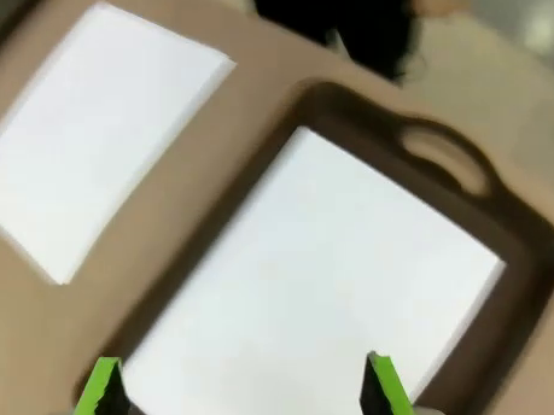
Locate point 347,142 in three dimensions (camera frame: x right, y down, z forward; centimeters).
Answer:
(6.5, -6.0, 39.8)

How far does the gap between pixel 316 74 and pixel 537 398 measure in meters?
0.372

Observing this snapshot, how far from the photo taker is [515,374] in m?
0.319

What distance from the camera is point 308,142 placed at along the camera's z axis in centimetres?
40.2

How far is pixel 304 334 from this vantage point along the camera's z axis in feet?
1.152

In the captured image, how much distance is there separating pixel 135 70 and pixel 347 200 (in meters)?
0.274

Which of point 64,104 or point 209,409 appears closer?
point 209,409

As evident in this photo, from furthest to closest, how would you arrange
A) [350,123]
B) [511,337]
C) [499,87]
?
1. [499,87]
2. [350,123]
3. [511,337]

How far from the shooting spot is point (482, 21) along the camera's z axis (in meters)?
1.418

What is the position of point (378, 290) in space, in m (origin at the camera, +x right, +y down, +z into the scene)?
(0.086, 0.068, 0.356)

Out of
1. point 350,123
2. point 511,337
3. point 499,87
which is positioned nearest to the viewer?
point 511,337

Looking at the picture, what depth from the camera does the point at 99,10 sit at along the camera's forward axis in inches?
19.50

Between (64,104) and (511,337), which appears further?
(64,104)

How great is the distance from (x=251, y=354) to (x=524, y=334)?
234 millimetres

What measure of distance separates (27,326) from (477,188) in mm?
457

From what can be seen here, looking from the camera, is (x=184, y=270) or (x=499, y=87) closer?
(x=184, y=270)

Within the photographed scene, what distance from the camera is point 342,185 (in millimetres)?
386

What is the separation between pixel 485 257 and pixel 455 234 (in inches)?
1.36

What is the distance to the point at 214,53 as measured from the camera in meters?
0.450

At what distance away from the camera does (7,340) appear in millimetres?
380

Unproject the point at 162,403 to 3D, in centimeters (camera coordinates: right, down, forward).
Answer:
(-9.8, 17.0, 34.4)

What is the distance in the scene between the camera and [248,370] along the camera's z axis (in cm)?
34.7

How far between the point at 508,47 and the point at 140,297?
5.095ft
